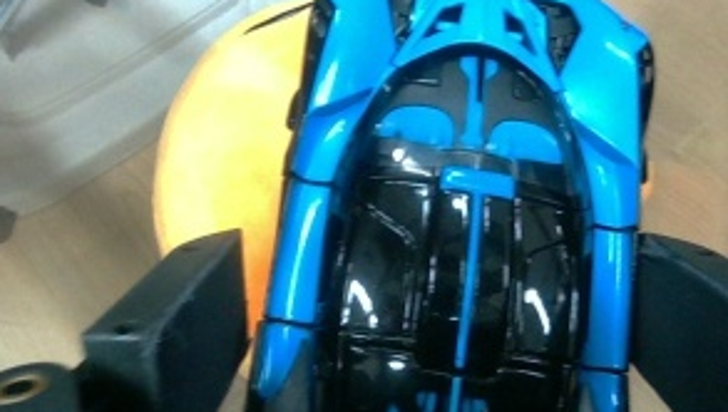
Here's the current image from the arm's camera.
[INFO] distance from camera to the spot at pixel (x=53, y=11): 28.7 cm
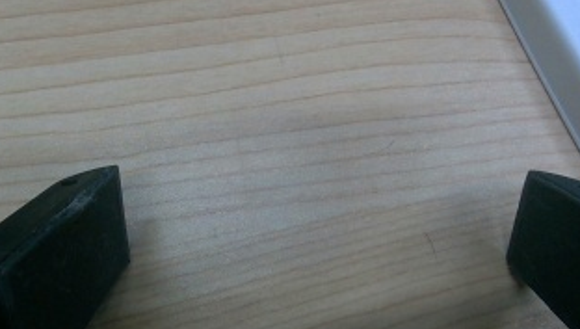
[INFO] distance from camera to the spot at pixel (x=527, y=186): 8.0 cm
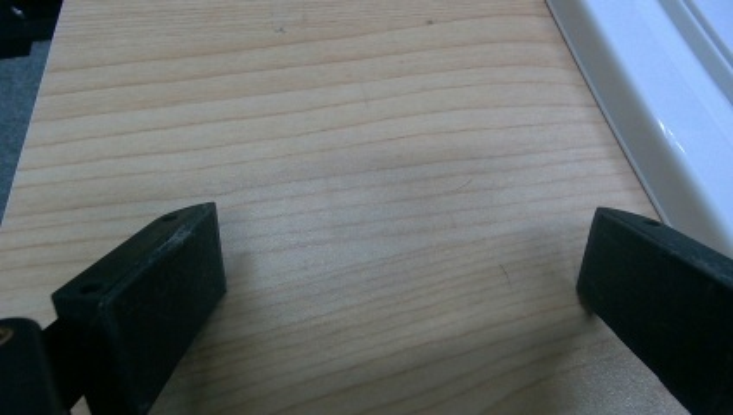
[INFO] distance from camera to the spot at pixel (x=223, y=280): 9.1 cm
